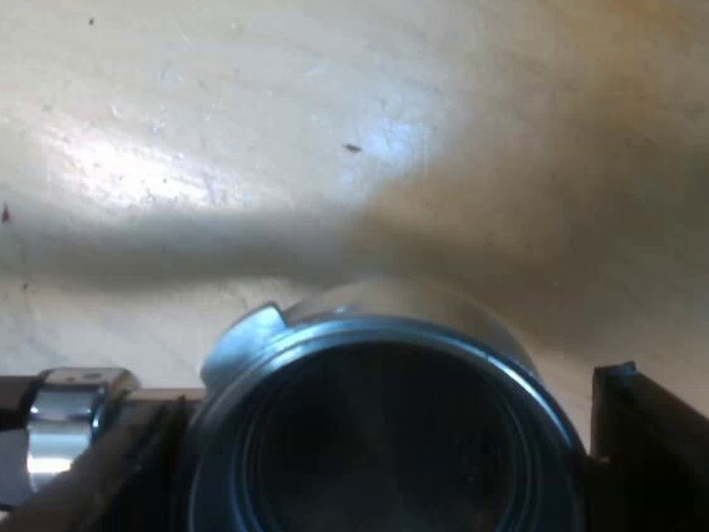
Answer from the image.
(1) Which is nearer to us in this shot, the point at (286, 143) or the point at (431, 320)?
Options: the point at (286, 143) | the point at (431, 320)
Solution: the point at (431, 320)
(2) Estimate the distance from the camera to the point at (702, 346).
Options: 29.2 centimetres | 43.7 centimetres | 65.4 centimetres | 19.5 centimetres
Solution: 19.5 centimetres
(3) Please give distance of the point at (467, 131) from the point at (31, 353).
Options: 28.8 centimetres | 14.5 centimetres | 7.2 centimetres
Solution: 14.5 centimetres
(4) how far is the point at (590, 206) from the point at (702, 346) in real life
Options: 2.4 centimetres | 17.1 centimetres | 8.9 centimetres | 4.7 centimetres
Solution: 4.7 centimetres
